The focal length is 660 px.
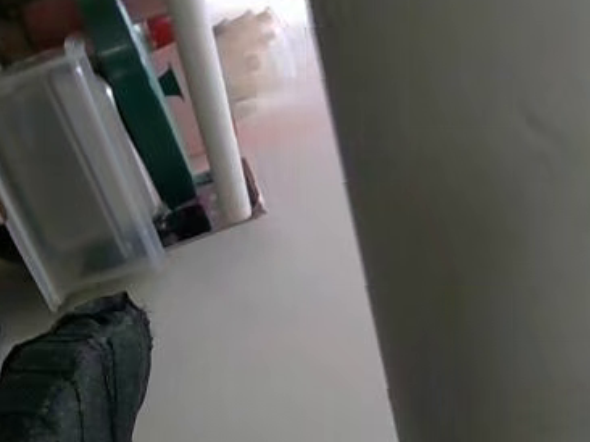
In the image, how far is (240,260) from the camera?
0.807 meters

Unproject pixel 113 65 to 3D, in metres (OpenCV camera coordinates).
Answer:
(-0.216, -0.184, 0.788)

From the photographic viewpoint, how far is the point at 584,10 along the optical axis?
0.055m

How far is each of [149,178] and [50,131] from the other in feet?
0.451

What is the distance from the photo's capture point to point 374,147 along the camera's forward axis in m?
0.062

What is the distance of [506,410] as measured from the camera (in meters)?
0.065

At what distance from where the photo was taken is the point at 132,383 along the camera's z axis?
9.4 centimetres

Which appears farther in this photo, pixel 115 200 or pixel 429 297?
pixel 115 200

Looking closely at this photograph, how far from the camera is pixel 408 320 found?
6.8 cm

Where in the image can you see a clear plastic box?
[57,171]

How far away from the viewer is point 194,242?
867mm

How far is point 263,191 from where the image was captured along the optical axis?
95.1 cm

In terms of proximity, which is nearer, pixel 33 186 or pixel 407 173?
pixel 407 173

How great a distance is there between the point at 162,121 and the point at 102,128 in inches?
3.52

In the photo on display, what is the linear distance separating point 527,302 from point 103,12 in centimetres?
82.4

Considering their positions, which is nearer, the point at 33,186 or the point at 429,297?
the point at 429,297

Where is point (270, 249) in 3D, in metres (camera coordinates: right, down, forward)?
(-0.032, 0.036, 0.814)
